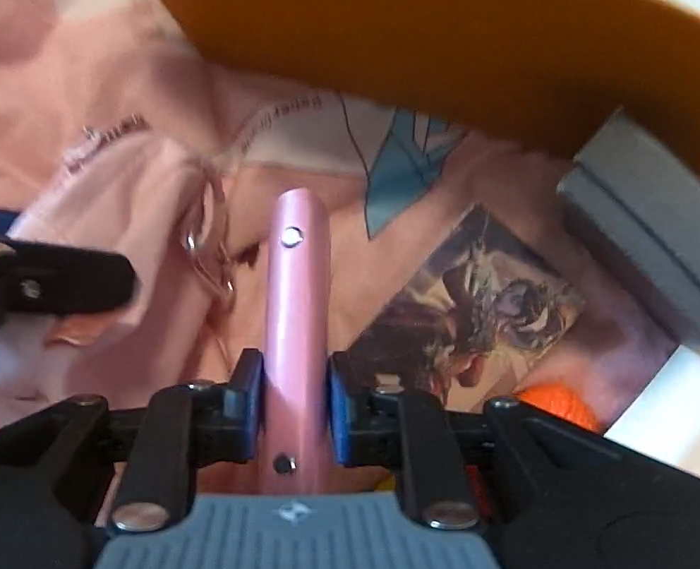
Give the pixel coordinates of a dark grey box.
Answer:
(667, 236)

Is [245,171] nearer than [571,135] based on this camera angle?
No

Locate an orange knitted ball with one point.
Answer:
(560, 402)

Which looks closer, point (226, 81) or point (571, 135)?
point (571, 135)

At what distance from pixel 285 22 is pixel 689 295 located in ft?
0.522

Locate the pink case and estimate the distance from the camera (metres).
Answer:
(298, 327), 0.123 metres

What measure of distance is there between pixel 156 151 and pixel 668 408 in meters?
0.188

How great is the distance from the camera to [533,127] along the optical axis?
0.620ft

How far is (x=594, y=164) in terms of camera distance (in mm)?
139

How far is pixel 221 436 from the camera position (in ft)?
0.282

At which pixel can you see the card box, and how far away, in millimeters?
(475, 320), 179 millimeters

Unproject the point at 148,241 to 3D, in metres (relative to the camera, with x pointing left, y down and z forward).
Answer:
(0.059, -0.012, 0.147)

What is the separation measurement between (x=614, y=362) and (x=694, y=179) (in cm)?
8.3

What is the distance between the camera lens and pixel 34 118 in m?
0.176

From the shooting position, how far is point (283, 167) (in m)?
0.212

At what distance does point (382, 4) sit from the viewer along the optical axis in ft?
0.461

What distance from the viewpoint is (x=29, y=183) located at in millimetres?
177

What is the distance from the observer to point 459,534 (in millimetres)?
56

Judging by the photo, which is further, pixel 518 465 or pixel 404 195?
pixel 404 195

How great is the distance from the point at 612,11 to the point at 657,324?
12.2cm

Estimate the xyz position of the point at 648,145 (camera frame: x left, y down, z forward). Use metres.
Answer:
(-0.087, -0.038, 0.132)
